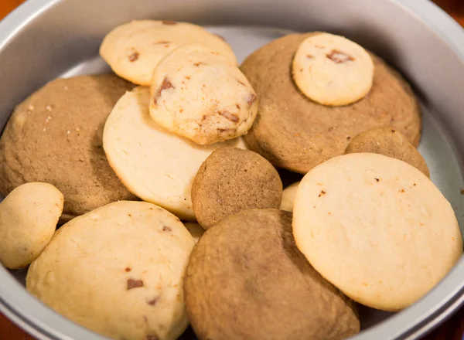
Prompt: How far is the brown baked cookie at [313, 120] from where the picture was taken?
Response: About 0.333m

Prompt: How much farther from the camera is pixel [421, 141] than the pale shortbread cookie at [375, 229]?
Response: About 0.080m

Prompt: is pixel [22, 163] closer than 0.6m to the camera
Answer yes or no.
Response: Yes

